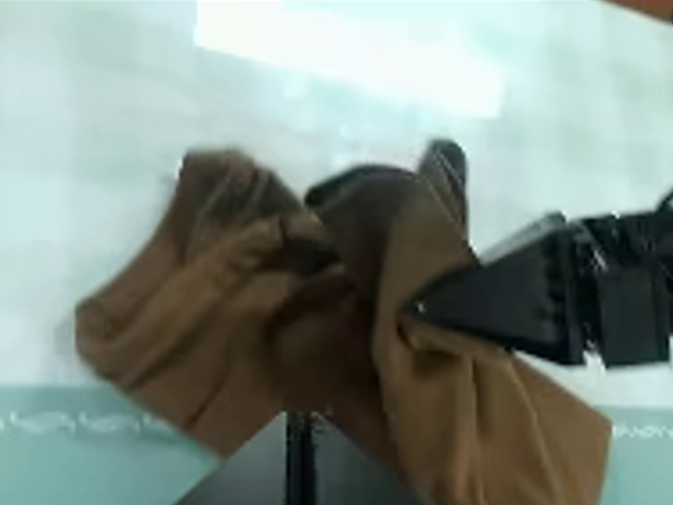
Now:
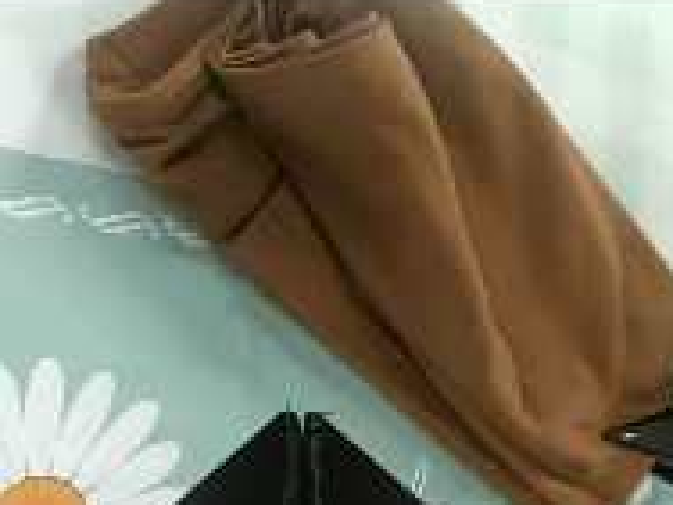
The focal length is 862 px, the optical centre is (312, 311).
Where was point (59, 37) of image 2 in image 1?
[58, 301]
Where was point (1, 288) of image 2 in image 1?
[28, 479]
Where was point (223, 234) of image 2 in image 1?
[189, 420]
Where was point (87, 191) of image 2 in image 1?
[85, 403]
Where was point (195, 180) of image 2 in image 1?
[163, 384]
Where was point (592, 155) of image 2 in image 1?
hidden
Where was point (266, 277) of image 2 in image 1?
[225, 448]
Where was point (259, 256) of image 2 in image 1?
[218, 432]
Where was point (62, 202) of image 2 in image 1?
[67, 413]
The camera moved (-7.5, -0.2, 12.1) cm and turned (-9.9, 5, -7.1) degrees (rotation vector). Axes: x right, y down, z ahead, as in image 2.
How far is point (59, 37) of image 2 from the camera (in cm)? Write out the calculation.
In image 1: (58, 301)
Lens distortion: small
With the camera's turn undone = (58, 301) rotated by (9.9, -5, 7.1) degrees = (-19, 110)
Disparity in x = -19 − 59 = -78 px
Pixels from centre = -19 − 312 = -331 px
Depth = (focal length × move right − pixels from centre × move ahead) ÷ disparity = (862 × (-7.5) − (-331) × 12.1) ÷ (-78) = (-6465 − (-4005.1)) ÷ (-78) = -2459.9 ÷ (-78) = 31.5 cm
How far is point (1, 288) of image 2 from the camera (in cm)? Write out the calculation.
In image 1: (28, 479)
Lens distortion: small
With the camera's turn undone = (28, 479) rotated by (9.9, -5, 7.1) degrees = (-63, 290)
Disparity in x = -63 − 1 = -64 px
Pixels from centre = -63 − 312 = -375 px
Depth = (focal length × move right − pixels from centre × move ahead) ÷ disparity = (862 × (-7.5) − (-375) × 12.1) ÷ (-64) = (-6465 − (-4537.5)) ÷ (-64) = -1927.5 ÷ (-64) = 30.1 cm
